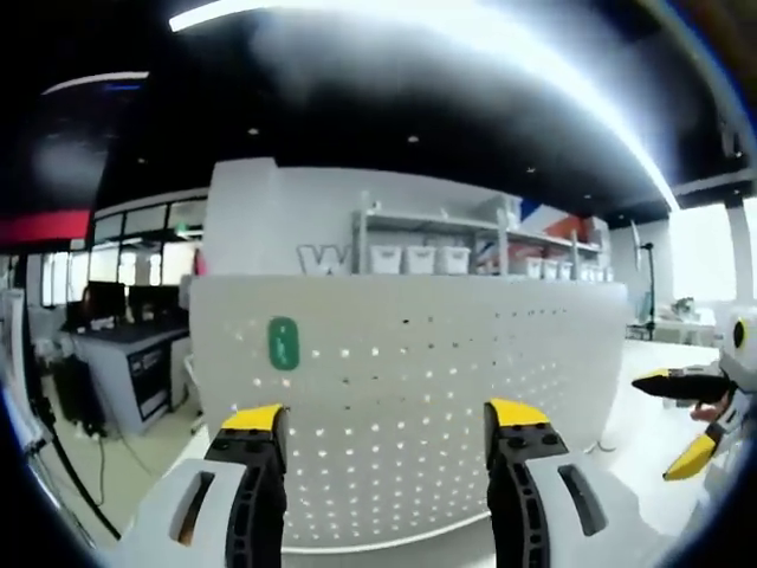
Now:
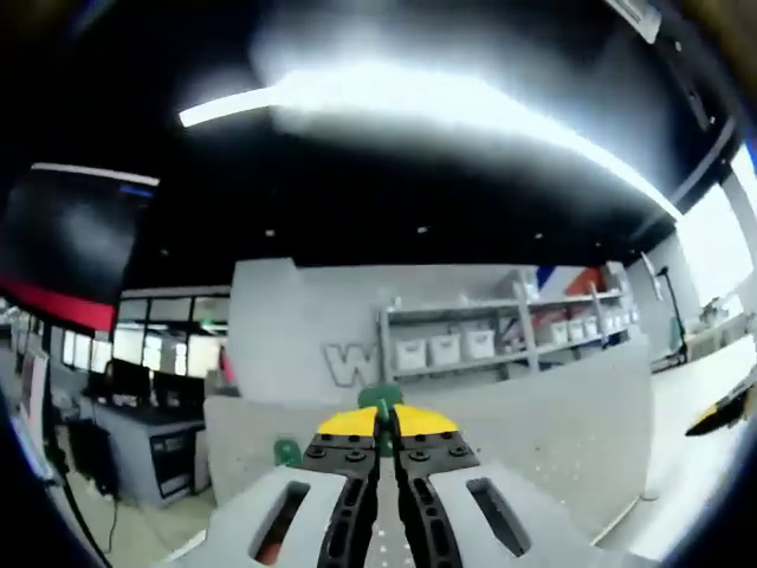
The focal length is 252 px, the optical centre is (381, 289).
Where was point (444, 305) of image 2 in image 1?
[424, 216]
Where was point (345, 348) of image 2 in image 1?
[320, 249]
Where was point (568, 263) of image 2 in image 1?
[553, 204]
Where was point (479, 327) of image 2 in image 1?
[456, 243]
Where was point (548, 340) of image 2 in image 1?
[521, 271]
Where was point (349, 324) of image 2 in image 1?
[326, 225]
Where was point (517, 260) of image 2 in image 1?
[503, 188]
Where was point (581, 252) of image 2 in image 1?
[568, 199]
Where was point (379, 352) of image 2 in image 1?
[353, 254]
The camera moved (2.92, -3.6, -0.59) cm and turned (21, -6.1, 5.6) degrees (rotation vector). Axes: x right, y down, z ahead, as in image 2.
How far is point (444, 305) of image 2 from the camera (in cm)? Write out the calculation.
Same point in image 1: (424, 216)
Lens distortion: small
With the camera's turn undone = (424, 216) rotated by (-21, 6.1, -5.6) degrees = (447, 305)
Parallax in x = 447 − 444 = 3 px, too small to triangulate
Estimated depth ≈ 233.6 cm
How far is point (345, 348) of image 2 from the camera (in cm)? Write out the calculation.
Same point in image 1: (320, 249)
Lens distortion: small
With the camera's turn undone = (320, 249) rotated by (-21, 6.1, -5.6) degrees = (348, 347)
Parallax in x = 348 − 345 = 3 px, too small to triangulate
Estimated depth ≈ 265.5 cm
